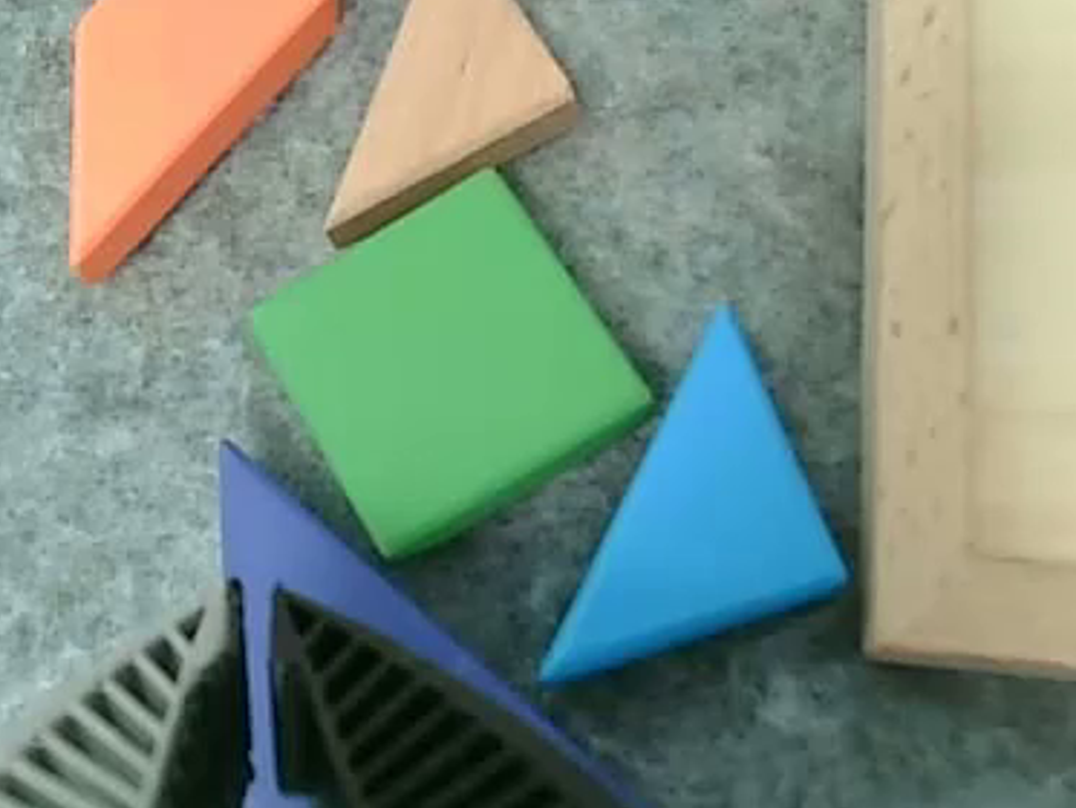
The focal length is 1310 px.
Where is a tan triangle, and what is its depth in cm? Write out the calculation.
Pixel: (460, 85)
Edge pixels: (384, 69), (554, 134)
Size in the image = √((554 − 384)² + (134 − 69)²) = 182 px
True size ≈ 2.3 cm
Depth = focal length × true size / size in the image = 1310 × 2.3 / 182 = 16.6 cm
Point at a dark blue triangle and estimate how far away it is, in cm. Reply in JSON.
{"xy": [269, 535], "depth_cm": 14.2}
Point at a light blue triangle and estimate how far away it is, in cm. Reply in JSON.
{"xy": [708, 523], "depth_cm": 13.7}
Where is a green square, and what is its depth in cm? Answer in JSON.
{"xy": [454, 365], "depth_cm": 14.9}
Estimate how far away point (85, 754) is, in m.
0.104
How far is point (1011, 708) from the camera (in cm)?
14.1
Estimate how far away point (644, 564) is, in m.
0.137
